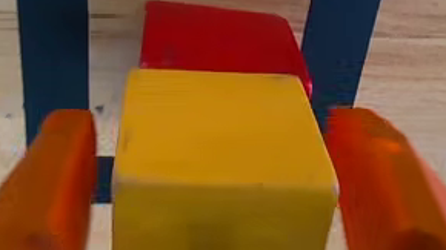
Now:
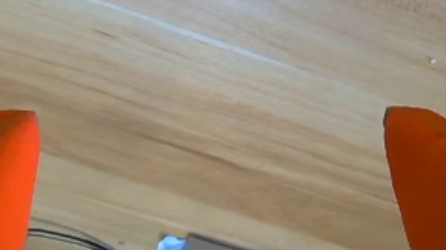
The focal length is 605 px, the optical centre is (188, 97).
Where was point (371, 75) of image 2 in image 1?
out of view
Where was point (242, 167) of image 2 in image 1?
out of view
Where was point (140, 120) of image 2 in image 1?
out of view
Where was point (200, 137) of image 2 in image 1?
out of view
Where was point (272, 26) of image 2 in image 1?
out of view
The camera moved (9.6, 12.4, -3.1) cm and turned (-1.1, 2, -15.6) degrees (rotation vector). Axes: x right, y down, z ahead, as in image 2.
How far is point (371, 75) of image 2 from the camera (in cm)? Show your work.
Match in image 1: out of view, so can't triangulate
Estimated depth ≈ 27.1 cm
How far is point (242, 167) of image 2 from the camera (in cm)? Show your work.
Match in image 1: out of view, so can't triangulate
Estimated depth ≈ 30.4 cm
